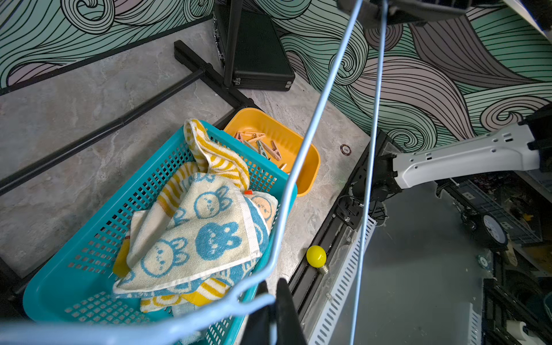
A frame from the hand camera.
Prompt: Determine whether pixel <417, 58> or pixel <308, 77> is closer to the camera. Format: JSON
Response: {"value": "pixel <417, 58>"}

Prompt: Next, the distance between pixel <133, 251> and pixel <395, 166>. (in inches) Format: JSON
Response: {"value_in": 21.1}

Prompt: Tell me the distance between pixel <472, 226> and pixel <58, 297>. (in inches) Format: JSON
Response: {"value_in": 40.4}

